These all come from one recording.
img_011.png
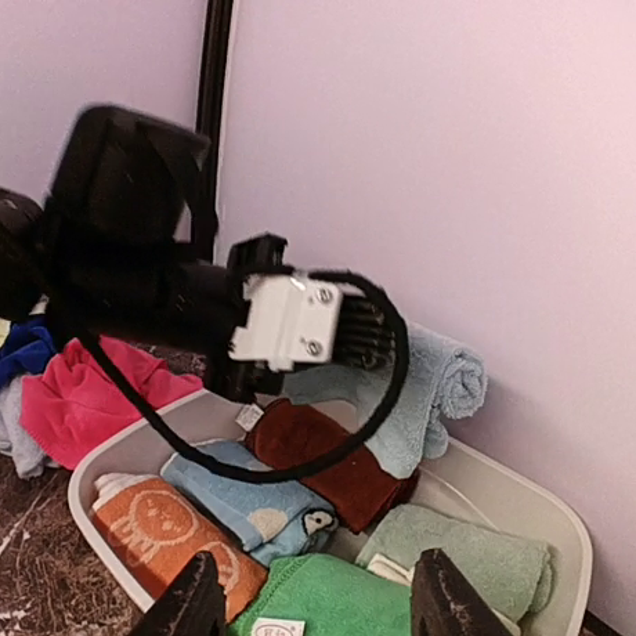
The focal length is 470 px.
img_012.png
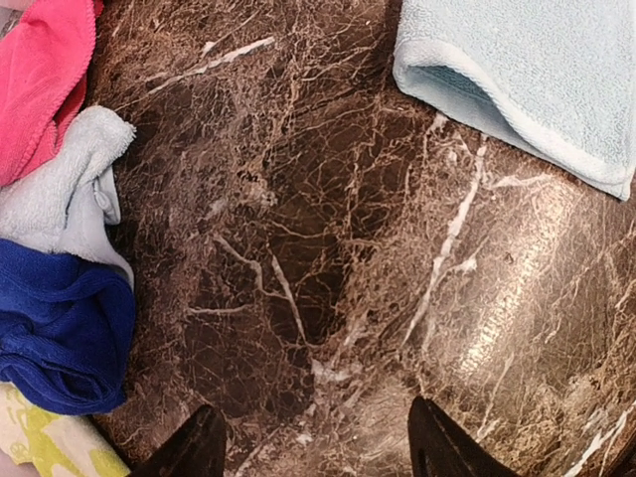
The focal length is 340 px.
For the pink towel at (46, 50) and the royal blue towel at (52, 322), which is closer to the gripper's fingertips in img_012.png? the royal blue towel
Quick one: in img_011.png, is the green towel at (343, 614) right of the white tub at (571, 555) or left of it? left
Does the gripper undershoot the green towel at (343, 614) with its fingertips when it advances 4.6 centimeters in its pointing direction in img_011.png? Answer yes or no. yes
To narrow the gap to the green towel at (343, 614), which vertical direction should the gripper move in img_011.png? down
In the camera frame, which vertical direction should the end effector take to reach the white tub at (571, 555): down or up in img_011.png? down
